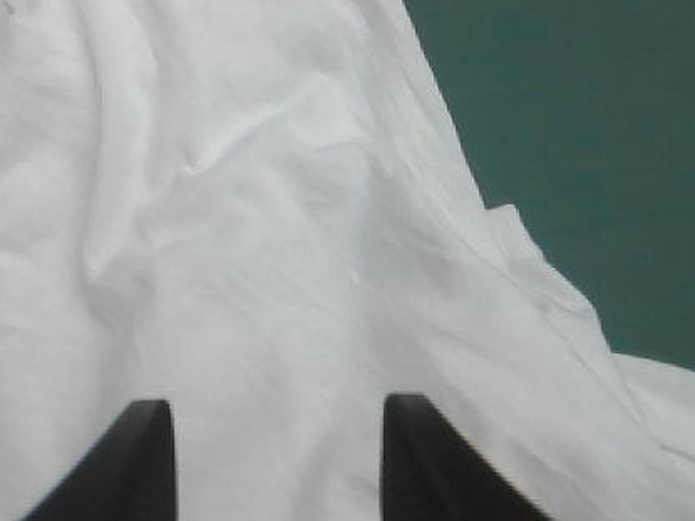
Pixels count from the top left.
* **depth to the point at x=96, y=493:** 0.088 m
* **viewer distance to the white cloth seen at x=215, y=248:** 0.251 m
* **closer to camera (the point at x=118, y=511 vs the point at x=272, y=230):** The point at x=118, y=511
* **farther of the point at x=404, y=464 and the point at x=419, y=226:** The point at x=419, y=226
